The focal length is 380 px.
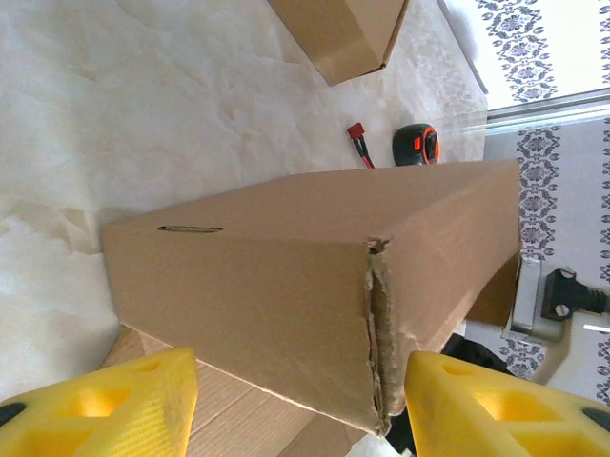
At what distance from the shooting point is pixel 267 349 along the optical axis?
119mm

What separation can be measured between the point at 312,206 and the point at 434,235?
0.172 ft

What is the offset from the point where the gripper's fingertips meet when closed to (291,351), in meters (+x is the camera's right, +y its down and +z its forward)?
(-0.003, 0.002, 0.019)

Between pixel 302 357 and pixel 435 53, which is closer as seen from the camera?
pixel 302 357

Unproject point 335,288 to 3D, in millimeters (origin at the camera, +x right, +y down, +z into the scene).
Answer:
(10, 15, 97)

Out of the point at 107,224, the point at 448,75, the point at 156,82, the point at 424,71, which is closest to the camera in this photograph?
the point at 107,224

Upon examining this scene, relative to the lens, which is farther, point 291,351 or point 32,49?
point 32,49

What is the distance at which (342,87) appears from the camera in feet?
1.128

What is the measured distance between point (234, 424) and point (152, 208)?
0.153m

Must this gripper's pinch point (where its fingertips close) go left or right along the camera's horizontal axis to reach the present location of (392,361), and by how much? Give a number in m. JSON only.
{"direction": "right", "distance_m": 0.023}

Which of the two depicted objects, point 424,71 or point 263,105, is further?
point 424,71

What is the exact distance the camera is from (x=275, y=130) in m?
0.279

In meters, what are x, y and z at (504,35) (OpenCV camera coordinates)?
(0.319, -0.304, 0.574)

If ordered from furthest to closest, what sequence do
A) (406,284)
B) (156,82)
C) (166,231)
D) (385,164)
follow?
1. (385,164)
2. (156,82)
3. (166,231)
4. (406,284)

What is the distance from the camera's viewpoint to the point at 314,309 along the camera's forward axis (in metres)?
0.104

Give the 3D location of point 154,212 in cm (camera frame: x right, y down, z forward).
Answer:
(-7.6, -1.0, 19.8)

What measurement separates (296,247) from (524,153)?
2.515 feet

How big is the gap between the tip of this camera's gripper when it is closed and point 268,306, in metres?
0.026

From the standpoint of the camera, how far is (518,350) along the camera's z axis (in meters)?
0.624

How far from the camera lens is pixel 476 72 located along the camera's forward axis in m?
0.655

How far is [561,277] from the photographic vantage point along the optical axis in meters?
0.190

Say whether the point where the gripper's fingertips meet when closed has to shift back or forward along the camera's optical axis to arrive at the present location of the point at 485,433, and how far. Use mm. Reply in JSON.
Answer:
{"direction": "back", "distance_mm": 37}

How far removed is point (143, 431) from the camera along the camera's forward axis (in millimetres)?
64

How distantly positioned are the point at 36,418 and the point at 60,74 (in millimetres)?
168

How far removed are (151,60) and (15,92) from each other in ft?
0.230

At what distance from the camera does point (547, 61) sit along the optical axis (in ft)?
1.983

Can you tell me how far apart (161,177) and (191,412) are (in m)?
0.152
